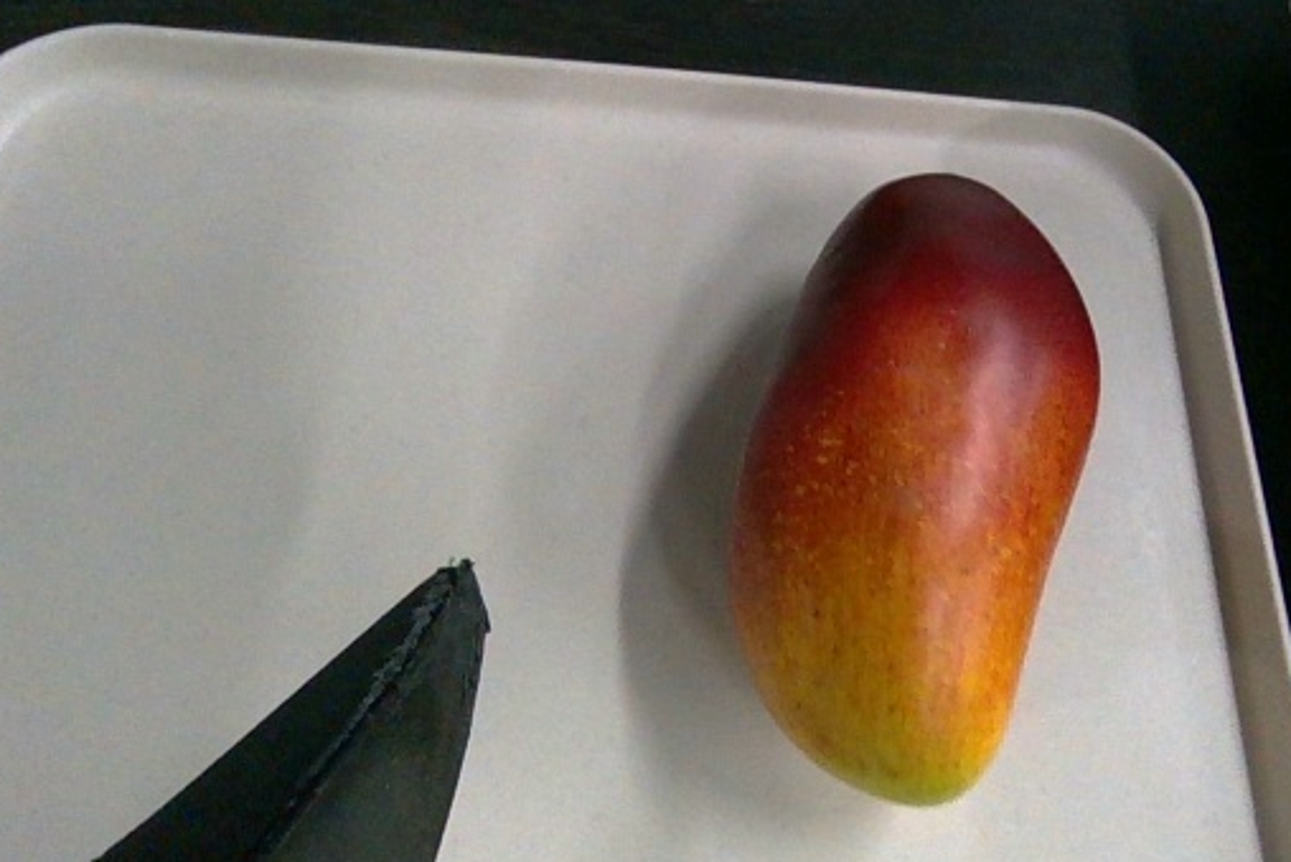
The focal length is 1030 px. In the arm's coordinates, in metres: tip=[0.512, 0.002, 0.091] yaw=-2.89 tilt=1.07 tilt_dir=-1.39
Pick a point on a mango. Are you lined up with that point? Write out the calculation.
Mango: pixel (918, 438)
Going straight down, the gripper lands at: (799, 718)
Gap right in the image: about 0.019 m
Gap up in the image: about 0.042 m
Image right, in the arm's axes = (cos(yaw), sin(yaw)) = (cos(-2.89), sin(-2.89)) = (-0.969, -0.249)
Image up, in the arm's axes = (-sin(yaw), cos(yaw)) = (0.249, -0.969)
Move = gap right * image right + gap up * image up = 0.019 * (-0.969, -0.249) + 0.042 * (0.249, -0.969) = (-0.008, -0.045) m
Target = tip + move = (0.512, 0.002) + (-0.008, -0.045) = (0.504, -0.043) m
Distance to move = sqrt((-0.008)^2 + (-0.045)^2) = 0.046 m
Lined up (within 0.02 m)? 0.046 >= 0.02, so no
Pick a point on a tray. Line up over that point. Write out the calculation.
Tray: pixel (331, 321)
Going straight down, the gripper lands at: (799, 718)
Gap right in the image: about -0.100 m
Gap up in the image: about 0.092 m
Image right, in the arm's axes = (cos(yaw), sin(yaw)) = (cos(-2.89), sin(-2.89)) = (-0.969, -0.249)
Image up, in the arm's axes = (-sin(yaw), cos(yaw)) = (0.249, -0.969)
Move = gap right * image right + gap up * image up = -0.100 * (-0.969, -0.249) + 0.092 * (0.249, -0.969) = (0.120, -0.064) m
Target = tip + move = (0.512, 0.002) + (0.120, -0.064) = (0.632, -0.062) m
Distance to move = sqrt(0.120^2 + (-0.064)^2) = 0.136 m
Lined up to begin with (within 0.02 m)? 0.136 >= 0.02, so no
